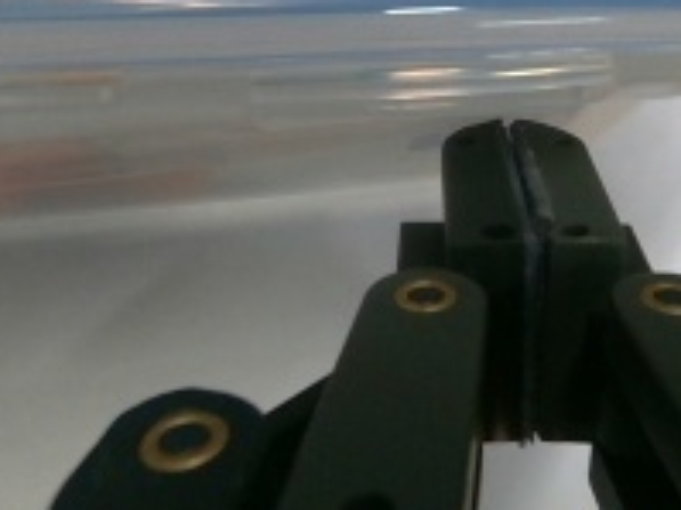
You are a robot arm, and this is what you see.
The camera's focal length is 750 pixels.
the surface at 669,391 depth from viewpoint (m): 0.06
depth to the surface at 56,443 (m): 0.12
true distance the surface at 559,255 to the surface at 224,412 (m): 0.04
